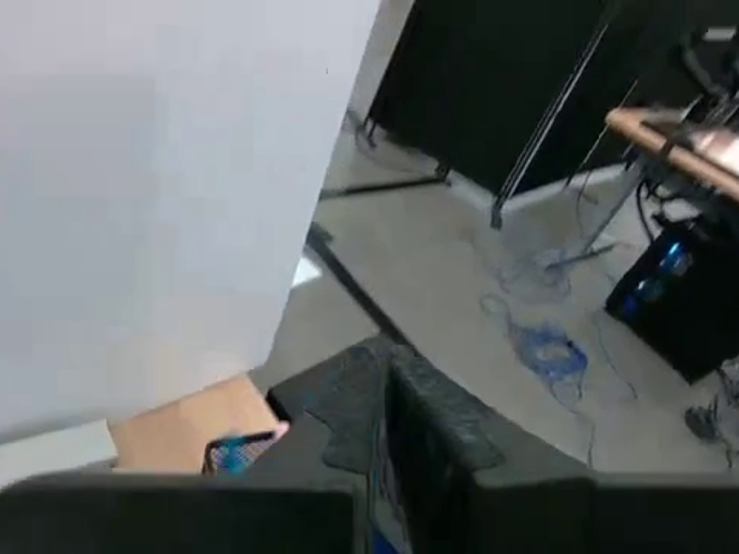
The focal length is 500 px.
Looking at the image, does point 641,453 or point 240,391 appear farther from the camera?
point 641,453

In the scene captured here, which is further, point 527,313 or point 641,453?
point 527,313

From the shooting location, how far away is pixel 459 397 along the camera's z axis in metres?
0.079

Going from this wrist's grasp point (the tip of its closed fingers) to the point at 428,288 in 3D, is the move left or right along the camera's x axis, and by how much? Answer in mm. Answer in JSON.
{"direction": "right", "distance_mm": 224}

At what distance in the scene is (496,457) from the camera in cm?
6.1

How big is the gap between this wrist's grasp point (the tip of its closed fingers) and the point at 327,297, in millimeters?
1649

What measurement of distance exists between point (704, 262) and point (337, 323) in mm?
1418

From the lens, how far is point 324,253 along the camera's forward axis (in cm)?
193.3

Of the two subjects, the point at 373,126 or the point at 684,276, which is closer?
the point at 684,276

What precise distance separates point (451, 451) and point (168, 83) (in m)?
0.167

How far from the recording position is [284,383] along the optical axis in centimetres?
71.4

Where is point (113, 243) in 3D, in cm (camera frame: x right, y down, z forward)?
(-11.0, -1.4, 20.5)

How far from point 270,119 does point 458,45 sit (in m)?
2.568

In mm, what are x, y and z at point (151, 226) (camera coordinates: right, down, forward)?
(-96, -22, 213)

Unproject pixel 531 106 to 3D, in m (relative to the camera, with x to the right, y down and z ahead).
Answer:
(0.770, -0.814, 2.444)

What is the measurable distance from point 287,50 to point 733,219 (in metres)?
2.155

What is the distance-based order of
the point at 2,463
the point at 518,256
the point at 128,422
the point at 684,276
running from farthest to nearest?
the point at 518,256 > the point at 684,276 > the point at 128,422 > the point at 2,463

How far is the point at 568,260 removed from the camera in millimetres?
2488

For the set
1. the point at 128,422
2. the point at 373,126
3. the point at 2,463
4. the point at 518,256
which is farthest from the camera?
the point at 373,126

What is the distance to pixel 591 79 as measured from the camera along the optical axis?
2.390 m

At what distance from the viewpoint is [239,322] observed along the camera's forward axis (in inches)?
12.03

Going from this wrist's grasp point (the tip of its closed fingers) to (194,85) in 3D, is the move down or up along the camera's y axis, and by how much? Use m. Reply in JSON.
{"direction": "up", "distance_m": 0.091}

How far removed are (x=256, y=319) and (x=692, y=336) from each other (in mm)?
2188

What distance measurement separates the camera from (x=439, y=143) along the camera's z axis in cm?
277.0

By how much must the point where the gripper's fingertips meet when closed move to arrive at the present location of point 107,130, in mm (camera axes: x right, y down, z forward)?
(-96, -72, 61)

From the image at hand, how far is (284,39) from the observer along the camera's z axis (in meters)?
0.196

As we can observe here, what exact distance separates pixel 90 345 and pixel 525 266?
7.403 ft
